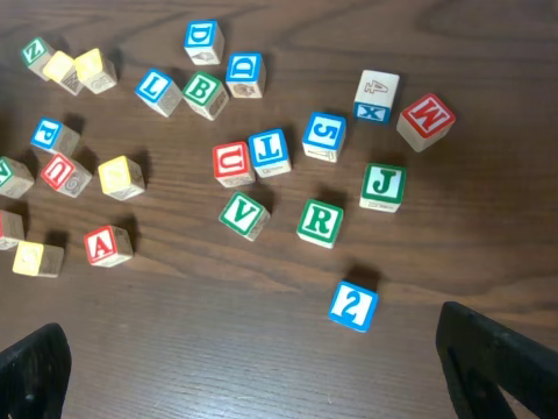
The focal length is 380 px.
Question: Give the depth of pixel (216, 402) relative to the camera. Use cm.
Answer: 31.4 cm

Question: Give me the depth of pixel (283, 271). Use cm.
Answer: 33.0 cm

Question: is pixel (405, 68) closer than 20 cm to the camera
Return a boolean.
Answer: false

